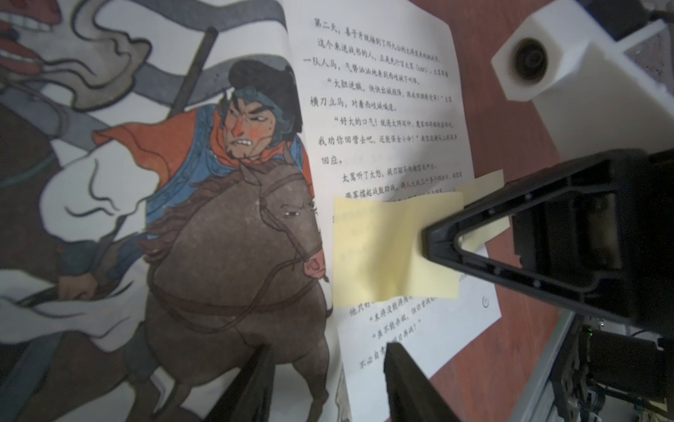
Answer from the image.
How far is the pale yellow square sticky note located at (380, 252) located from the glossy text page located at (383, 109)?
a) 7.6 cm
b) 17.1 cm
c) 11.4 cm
a)
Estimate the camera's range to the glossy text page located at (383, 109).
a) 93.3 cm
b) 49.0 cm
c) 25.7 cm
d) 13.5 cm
d)
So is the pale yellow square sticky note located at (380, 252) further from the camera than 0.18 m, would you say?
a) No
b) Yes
a)
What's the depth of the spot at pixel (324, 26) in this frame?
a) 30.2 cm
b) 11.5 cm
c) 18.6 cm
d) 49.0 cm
b)
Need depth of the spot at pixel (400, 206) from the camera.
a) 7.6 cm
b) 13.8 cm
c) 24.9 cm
b)
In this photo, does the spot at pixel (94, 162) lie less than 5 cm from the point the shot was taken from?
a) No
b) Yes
a)
